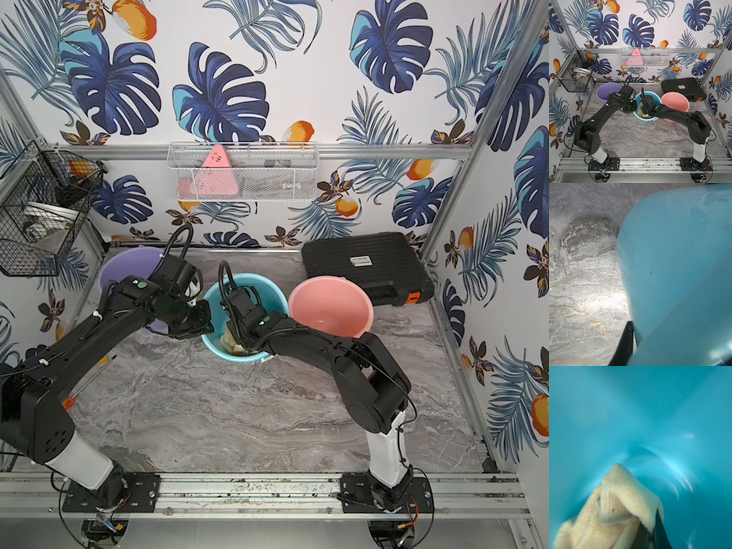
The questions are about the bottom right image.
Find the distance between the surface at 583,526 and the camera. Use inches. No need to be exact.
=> 4
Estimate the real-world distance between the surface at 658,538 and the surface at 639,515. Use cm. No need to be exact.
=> 2
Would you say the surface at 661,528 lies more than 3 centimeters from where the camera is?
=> Yes.
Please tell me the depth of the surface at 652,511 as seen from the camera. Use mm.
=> 73
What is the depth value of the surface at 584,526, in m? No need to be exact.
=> 0.09
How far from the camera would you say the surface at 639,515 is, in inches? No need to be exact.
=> 3
